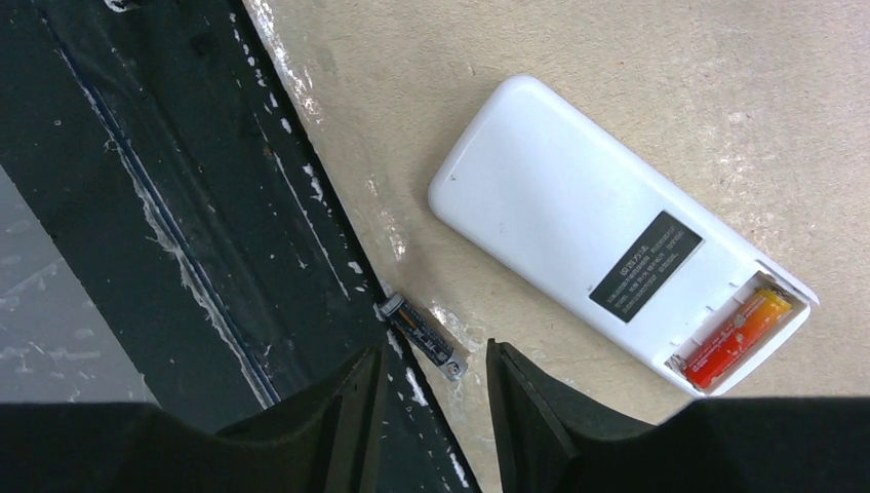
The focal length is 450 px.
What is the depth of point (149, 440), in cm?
3.2
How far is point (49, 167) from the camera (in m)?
0.17
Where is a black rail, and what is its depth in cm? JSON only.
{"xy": [205, 205], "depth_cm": 16.9}
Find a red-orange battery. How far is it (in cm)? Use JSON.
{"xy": [737, 340], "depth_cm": 15.5}
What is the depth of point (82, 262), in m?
0.18
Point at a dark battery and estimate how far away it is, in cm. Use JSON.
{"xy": [423, 336], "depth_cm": 17.2}
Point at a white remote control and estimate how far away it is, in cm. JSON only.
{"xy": [575, 225], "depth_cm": 14.4}
